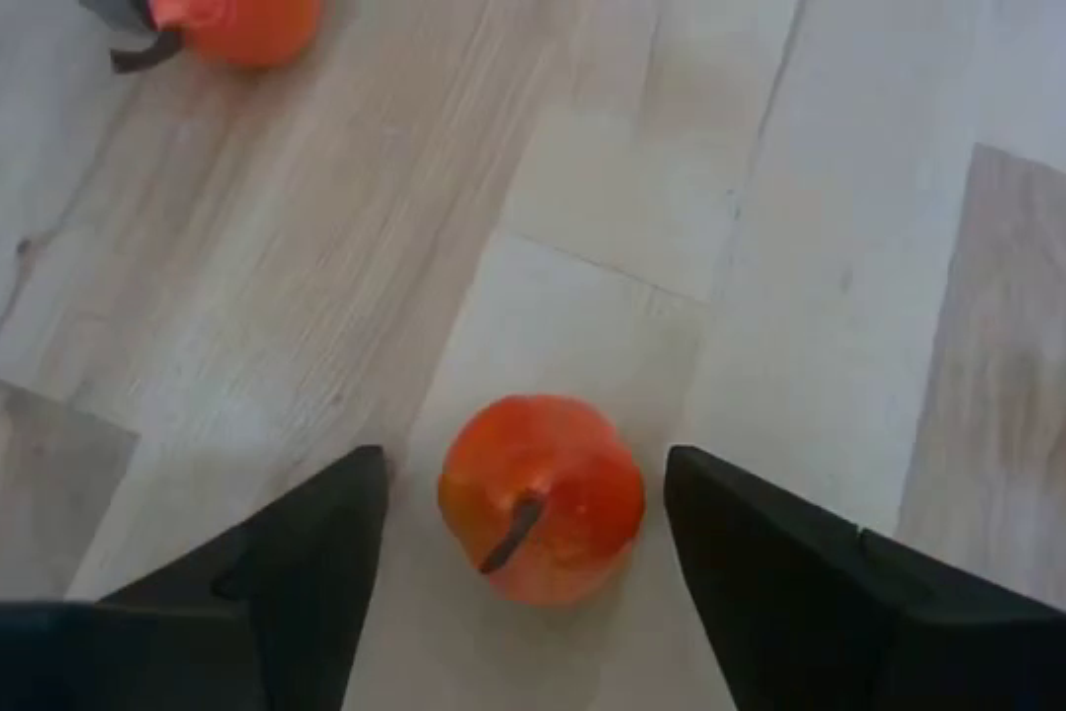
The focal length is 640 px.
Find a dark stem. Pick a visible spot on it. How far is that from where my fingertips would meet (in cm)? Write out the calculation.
Where the fingertips would meet: pixel (537, 473), depth ≈ 11.0 cm
Dark stem: pixel (524, 526), depth ≈ 8.1 cm
Forward = object depth - fingertip depth = 8.1 - 11.0 = -2.9 cm
Right of the fingertips ≈ -0.4 cm
Down from the fingertips ≈ 0.2 cm
Straight-line distance = √(forward² + right² + down²) = √((-2.9)² + (-0.4)² + 0.2²) = 2.9 cm
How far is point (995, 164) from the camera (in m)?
0.13
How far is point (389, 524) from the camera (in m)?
0.11
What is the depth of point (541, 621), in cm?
10.7
